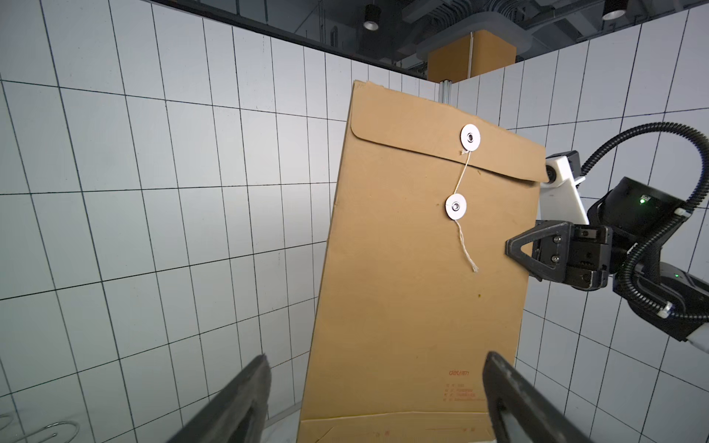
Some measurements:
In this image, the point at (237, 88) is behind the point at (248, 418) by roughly 17.8 inches.
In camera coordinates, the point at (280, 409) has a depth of 28.6 inches.
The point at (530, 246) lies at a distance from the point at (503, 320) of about 3.2 inches.
